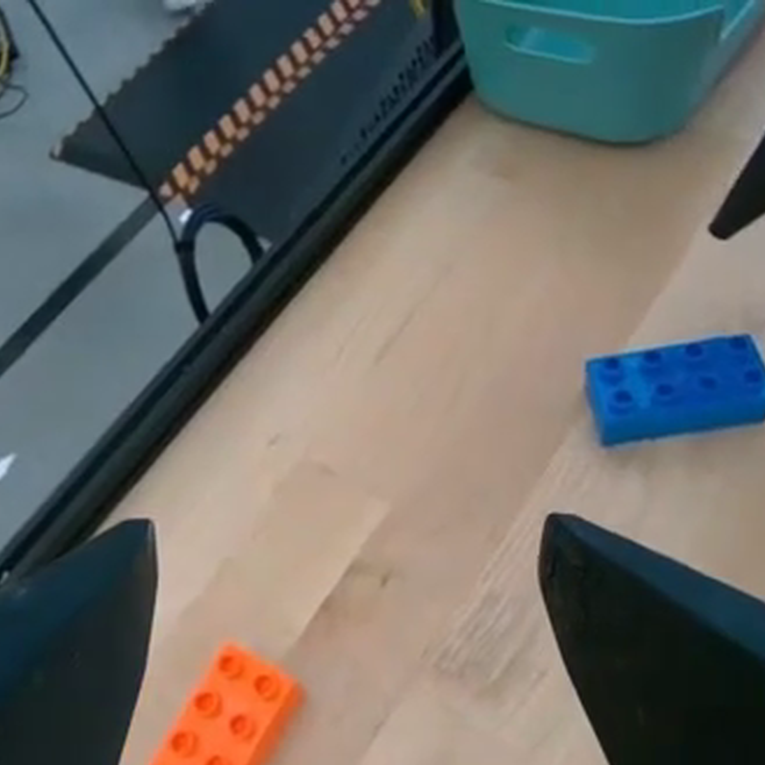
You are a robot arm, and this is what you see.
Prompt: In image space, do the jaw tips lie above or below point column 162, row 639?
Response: above

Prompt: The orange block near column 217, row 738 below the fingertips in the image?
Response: yes

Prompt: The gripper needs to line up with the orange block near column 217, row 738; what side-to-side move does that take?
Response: 3 cm left

